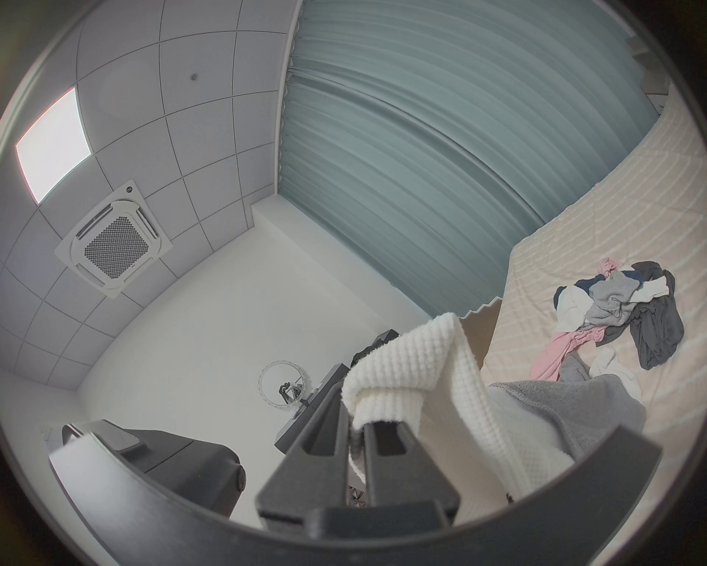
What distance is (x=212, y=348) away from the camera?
177.6cm

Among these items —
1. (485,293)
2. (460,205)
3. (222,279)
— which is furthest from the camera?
(222,279)

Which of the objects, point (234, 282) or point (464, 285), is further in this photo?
point (234, 282)

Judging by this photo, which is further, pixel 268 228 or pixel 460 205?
pixel 268 228

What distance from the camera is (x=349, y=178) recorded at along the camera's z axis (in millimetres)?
1712

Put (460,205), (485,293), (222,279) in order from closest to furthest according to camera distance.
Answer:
(460,205) → (485,293) → (222,279)

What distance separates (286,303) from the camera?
2.263m

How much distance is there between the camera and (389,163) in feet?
4.524

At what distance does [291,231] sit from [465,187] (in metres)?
1.948

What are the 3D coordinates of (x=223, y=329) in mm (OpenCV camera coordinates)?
(-1482, 527, 1906)

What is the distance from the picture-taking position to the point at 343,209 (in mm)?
2031

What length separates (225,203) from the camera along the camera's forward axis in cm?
191.8

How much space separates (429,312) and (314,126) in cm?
239.2

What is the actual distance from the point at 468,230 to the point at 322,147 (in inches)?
61.33

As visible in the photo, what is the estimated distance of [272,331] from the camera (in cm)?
206.6

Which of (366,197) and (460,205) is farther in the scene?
(366,197)

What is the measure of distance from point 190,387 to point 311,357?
144.0 cm

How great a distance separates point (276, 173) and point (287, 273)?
1369 millimetres

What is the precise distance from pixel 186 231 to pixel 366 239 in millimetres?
2077

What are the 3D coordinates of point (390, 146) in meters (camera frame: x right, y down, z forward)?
(0.295, -1.070, 1.274)

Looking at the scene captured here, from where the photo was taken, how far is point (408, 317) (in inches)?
85.77

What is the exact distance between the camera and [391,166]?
1.393 m

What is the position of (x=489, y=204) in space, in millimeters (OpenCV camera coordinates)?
(970, -560, 1104)
